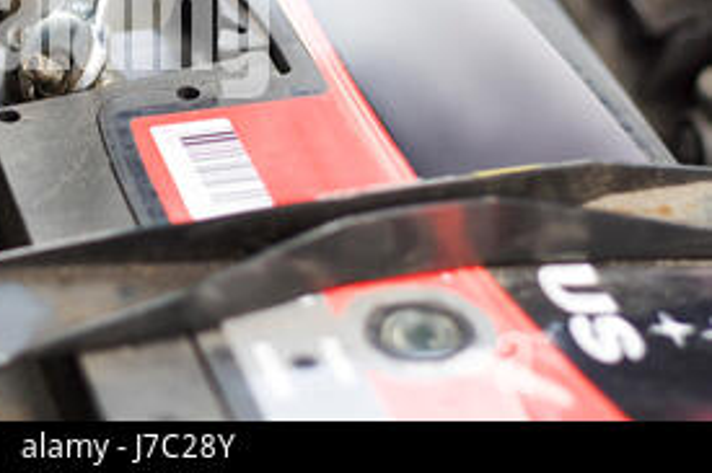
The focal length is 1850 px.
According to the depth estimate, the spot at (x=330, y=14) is 55.9 cm from the camera.
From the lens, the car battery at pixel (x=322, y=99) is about 52.1 cm away.
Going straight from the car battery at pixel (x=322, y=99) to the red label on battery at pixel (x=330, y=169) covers 3.0 cm.
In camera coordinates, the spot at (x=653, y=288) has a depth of 46.8 cm.
